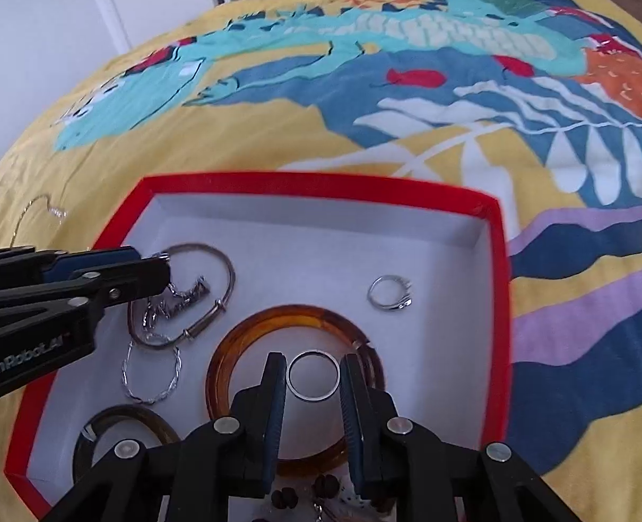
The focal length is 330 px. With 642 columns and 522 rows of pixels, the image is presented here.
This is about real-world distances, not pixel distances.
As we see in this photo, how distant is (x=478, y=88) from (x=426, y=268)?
8.50 inches

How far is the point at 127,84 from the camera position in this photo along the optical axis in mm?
482

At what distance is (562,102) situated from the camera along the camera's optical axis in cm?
23.3

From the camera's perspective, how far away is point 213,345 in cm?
15.0

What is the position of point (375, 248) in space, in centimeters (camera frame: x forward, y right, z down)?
(16.6, 2.8, -0.7)

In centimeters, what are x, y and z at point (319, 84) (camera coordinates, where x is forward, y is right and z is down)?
(28.9, -0.1, -17.4)

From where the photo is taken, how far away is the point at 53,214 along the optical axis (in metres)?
0.256

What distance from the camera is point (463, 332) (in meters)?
0.129

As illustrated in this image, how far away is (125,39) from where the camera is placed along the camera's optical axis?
1.622 metres

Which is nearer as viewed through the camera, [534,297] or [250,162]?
[534,297]

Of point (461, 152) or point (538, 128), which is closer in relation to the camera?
point (461, 152)

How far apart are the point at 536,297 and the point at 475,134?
11.6 cm

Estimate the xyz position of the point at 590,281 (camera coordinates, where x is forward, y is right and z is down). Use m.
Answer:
(0.129, 0.142, 0.008)

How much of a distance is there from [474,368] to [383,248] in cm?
7.6

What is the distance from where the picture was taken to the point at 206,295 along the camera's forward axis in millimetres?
167

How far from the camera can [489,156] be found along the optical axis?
18.0cm

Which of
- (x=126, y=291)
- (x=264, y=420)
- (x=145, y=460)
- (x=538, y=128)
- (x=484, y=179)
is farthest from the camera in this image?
(x=538, y=128)

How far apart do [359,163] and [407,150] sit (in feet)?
0.103

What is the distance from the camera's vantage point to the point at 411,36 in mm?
363

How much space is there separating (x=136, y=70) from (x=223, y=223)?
0.622 meters

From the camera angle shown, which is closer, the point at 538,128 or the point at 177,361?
the point at 177,361

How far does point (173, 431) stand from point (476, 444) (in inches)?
4.98

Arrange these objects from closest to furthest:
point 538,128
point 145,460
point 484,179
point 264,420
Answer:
point 145,460 < point 264,420 < point 484,179 < point 538,128
